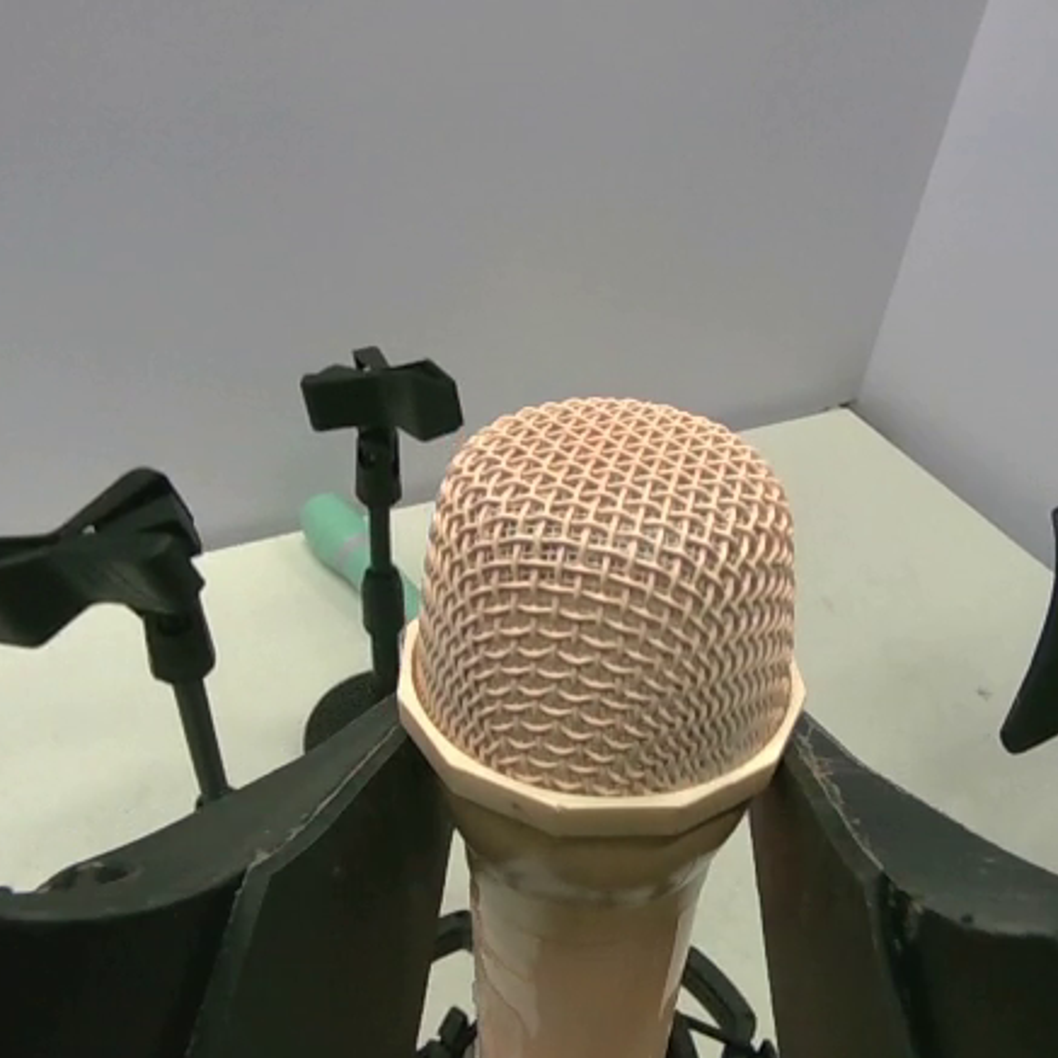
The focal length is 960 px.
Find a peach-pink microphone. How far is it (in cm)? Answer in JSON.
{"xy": [599, 696], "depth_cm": 9.7}
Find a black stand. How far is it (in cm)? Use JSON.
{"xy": [374, 398], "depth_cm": 45.2}
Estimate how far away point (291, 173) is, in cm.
61.3
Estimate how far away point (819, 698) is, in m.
0.715
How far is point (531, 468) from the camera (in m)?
0.101
